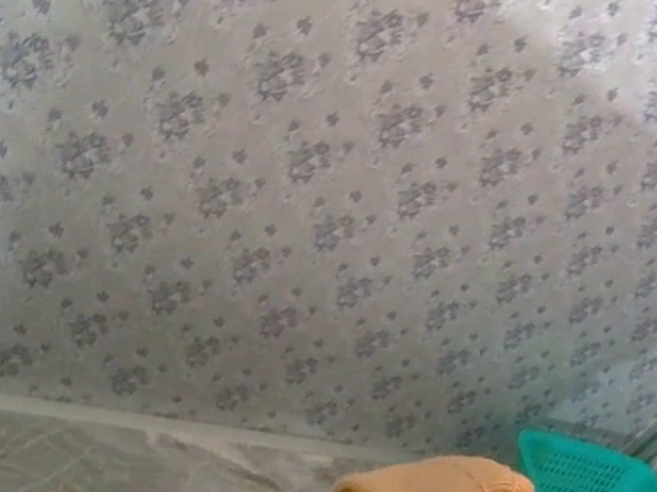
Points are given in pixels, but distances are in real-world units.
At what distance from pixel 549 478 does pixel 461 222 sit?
0.460 m

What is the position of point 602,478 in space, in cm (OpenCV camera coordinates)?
(39.8, 33.9, 96.5)

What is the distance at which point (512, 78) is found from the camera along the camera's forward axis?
0.603 m

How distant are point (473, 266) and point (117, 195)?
0.363m

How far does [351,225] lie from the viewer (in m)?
0.684

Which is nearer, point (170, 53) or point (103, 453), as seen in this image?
point (170, 53)

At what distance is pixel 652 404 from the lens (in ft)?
3.228

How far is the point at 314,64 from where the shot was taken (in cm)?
57.1

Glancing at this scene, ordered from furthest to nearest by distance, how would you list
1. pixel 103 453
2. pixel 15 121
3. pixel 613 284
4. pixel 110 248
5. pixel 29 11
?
pixel 613 284
pixel 103 453
pixel 110 248
pixel 15 121
pixel 29 11

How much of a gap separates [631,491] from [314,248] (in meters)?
0.637

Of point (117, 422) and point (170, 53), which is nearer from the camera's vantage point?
point (170, 53)

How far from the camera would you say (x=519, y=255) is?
0.743 meters

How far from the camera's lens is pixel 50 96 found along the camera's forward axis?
0.561 m

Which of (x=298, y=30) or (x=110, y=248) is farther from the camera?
(x=110, y=248)

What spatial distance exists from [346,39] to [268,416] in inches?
18.87

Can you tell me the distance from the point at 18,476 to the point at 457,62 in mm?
551

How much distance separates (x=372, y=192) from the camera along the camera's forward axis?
0.660 meters

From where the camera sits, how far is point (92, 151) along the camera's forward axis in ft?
1.954

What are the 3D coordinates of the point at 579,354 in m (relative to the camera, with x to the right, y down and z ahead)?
(0.329, 0.143, 0.875)

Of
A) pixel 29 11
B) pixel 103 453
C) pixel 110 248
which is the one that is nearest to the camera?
pixel 29 11

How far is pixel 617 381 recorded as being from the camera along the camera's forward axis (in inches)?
36.58

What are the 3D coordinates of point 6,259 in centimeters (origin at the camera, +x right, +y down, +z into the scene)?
(-28.3, 1.2, 65.2)

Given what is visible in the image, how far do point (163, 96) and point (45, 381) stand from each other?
355 mm
